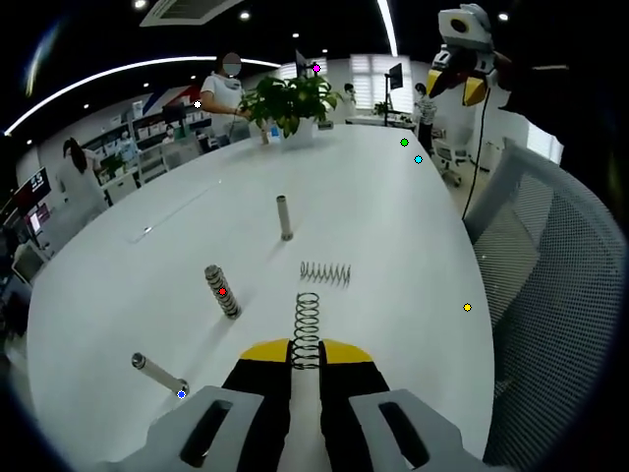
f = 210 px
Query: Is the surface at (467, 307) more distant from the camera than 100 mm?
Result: Yes
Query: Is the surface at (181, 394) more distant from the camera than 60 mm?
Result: Yes
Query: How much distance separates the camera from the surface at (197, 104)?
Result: 4069 mm
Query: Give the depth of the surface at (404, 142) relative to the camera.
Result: 876 mm
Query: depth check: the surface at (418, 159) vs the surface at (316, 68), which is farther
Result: The surface at (316, 68)
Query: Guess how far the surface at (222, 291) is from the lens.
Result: 160 mm
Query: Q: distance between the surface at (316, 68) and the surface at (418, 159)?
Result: 1824 mm
